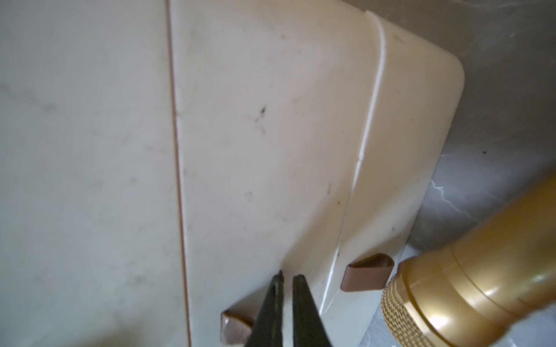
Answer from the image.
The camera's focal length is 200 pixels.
**Give me the in-plane correction for aiming the gripper at the handle seen at x=236, y=326.**
Left by 0.8 inches, down by 0.2 inches

**Tell me the distance from the viewpoint to the handle seen at x=236, y=326.**
Roughly 3.3 inches

